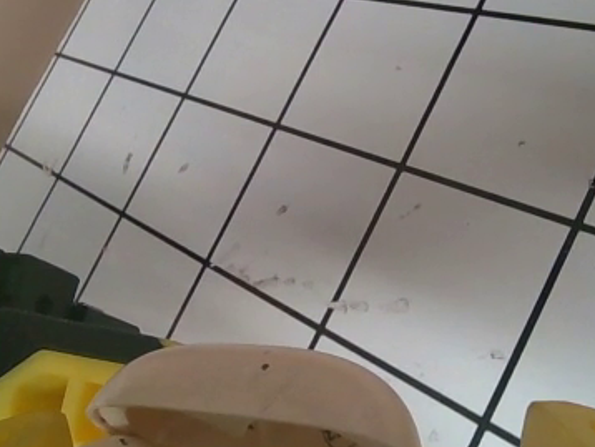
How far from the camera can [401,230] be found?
35.5 cm

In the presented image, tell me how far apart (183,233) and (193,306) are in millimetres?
54

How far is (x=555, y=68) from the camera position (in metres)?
0.336

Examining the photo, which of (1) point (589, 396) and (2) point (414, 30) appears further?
(2) point (414, 30)

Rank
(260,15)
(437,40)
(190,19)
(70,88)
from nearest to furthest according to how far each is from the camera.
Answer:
(437,40), (260,15), (190,19), (70,88)

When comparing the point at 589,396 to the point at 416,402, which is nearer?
the point at 589,396

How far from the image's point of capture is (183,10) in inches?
20.79

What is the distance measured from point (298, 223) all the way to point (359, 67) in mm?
105

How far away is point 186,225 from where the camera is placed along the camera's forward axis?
0.444 m

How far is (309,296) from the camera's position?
37.2 centimetres

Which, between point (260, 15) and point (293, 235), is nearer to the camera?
point (293, 235)

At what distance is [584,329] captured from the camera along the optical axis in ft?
0.950

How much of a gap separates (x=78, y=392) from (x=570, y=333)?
23.7 cm

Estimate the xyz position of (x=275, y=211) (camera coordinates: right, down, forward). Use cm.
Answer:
(-1.4, -0.7, 40.6)

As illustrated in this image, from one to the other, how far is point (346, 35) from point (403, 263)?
0.532ft

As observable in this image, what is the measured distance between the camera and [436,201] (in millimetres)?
348

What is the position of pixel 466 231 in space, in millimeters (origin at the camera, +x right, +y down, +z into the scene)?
(85, 4, 334)

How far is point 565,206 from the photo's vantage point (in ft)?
1.020

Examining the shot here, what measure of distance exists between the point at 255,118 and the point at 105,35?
0.223m

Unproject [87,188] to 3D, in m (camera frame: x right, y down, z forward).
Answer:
(-0.168, -0.028, 0.519)

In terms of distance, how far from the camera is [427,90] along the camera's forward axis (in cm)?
37.4

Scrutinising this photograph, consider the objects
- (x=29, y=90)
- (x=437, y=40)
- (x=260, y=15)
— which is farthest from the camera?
(x=29, y=90)

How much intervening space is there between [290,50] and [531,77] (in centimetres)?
16.9
